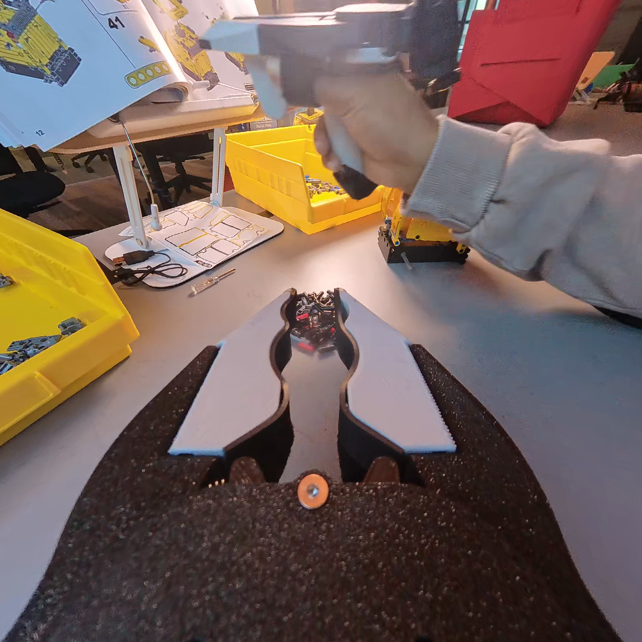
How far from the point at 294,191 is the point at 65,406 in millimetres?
354

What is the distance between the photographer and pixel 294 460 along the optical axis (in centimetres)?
18.1

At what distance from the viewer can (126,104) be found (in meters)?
0.219

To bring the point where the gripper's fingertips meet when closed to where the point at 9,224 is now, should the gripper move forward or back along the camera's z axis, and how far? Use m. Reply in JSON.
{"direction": "forward", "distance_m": 0.081}

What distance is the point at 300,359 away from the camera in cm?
24.5

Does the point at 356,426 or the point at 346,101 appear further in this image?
the point at 346,101

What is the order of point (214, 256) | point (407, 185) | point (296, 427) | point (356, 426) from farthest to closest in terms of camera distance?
point (214, 256) → point (407, 185) → point (296, 427) → point (356, 426)

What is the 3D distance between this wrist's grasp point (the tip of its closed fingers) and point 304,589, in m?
0.125

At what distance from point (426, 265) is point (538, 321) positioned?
0.456ft

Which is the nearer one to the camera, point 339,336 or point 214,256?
point 339,336

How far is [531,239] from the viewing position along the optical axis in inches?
8.78

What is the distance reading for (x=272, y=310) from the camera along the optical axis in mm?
116

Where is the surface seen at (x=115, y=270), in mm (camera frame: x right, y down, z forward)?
(-267, -65, 350)

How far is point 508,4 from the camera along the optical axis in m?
0.707

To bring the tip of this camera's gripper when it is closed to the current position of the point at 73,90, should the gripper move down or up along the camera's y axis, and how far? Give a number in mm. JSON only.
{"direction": "up", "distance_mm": 158}

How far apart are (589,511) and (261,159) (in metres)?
0.516

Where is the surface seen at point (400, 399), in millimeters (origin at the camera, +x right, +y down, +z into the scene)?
(22, 22, 76)

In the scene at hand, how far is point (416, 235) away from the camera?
0.331m

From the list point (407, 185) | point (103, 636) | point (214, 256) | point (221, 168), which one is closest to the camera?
point (103, 636)

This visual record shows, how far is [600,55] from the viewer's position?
2.005 m

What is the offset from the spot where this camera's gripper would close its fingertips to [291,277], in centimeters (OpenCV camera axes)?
(-3.8, -4.1, 18.9)

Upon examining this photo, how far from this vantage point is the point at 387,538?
0.151 ft

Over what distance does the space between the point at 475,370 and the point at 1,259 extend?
0.519 metres

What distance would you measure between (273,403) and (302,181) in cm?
35.5

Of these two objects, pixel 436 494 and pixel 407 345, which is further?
pixel 407 345

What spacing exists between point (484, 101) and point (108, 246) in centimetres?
108.1

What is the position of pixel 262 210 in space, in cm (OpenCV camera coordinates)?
(-11.0, -20.7, 50.7)
